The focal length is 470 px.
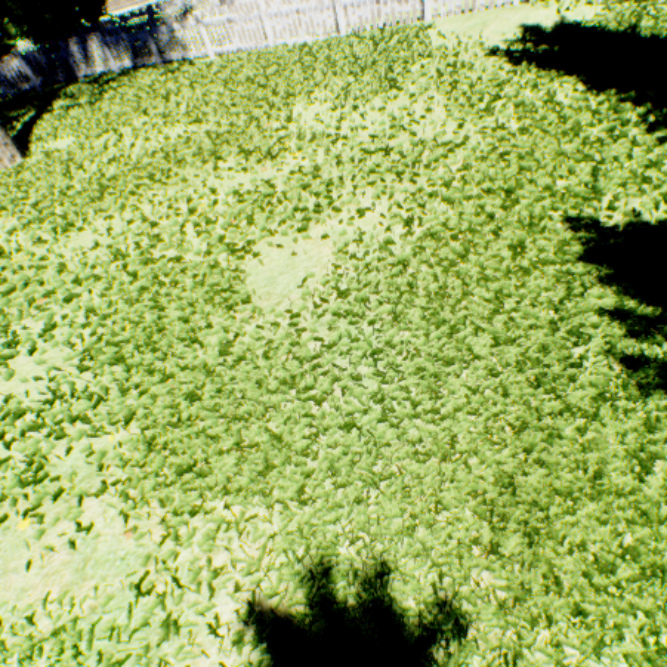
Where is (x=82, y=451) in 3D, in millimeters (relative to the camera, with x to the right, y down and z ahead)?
(-2057, 991, 3992)

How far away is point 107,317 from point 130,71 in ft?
58.2

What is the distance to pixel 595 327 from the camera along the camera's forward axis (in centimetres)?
396

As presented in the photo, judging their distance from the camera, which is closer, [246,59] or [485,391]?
[485,391]

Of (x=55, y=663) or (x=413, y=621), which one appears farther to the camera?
(x=55, y=663)

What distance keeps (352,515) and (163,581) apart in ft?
4.21

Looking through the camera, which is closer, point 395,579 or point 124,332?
point 395,579

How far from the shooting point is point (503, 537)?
2.81 metres

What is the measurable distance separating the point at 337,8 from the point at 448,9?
10.5ft

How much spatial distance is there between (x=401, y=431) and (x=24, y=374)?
394 cm

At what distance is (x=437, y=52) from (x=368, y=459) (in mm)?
10001

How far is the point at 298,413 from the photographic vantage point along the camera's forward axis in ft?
12.6

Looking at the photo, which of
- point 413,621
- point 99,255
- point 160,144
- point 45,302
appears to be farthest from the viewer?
point 160,144

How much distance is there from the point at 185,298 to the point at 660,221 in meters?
5.11

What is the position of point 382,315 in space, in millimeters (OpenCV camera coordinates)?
(482, -155, 4540)

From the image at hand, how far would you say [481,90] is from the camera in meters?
7.90

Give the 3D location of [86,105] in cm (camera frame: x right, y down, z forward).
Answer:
(-757, -697, 1580)

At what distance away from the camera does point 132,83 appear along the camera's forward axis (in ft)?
54.8

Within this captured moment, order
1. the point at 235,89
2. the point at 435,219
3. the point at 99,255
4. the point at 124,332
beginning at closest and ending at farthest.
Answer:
1. the point at 124,332
2. the point at 435,219
3. the point at 99,255
4. the point at 235,89

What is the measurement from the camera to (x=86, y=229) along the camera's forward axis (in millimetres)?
7451

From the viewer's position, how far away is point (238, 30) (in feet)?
52.4

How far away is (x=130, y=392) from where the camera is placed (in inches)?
173

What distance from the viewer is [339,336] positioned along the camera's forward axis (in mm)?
4323
